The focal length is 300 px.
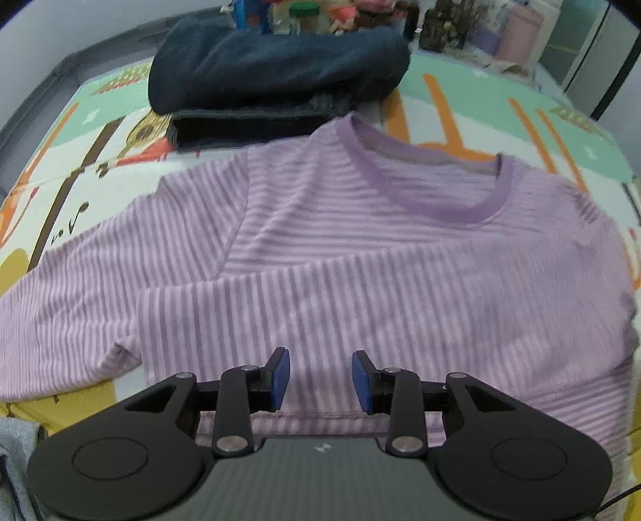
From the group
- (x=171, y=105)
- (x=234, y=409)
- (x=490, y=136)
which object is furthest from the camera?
(x=490, y=136)

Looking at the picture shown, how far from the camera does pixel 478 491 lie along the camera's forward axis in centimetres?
4.0

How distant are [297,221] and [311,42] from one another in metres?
0.22

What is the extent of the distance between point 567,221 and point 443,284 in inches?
7.37

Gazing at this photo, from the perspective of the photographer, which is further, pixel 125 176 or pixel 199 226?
pixel 125 176

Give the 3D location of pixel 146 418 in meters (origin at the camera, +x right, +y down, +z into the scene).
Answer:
(-0.045, 0.035, 0.061)

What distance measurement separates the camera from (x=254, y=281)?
0.19m

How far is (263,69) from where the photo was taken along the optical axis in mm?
226

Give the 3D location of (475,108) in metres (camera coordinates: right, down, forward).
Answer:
(0.210, -0.238, 0.320)

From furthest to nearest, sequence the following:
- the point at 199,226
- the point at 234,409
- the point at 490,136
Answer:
the point at 490,136 → the point at 199,226 → the point at 234,409

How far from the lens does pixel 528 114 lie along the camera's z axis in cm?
33.3

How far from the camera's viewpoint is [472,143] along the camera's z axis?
0.29 m

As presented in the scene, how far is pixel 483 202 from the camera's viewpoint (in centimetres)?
22.8

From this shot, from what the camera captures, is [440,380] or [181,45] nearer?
[440,380]

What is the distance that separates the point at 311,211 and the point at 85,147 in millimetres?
363

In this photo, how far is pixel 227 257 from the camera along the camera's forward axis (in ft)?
0.66

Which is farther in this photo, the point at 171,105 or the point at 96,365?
the point at 171,105

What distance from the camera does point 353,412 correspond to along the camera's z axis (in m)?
0.17

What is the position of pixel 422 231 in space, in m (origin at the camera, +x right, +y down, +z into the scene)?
(0.074, -0.038, 0.211)

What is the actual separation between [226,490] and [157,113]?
354 millimetres

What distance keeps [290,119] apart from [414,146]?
121 mm

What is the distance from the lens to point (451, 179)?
9.55 inches

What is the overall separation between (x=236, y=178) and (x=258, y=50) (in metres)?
0.16
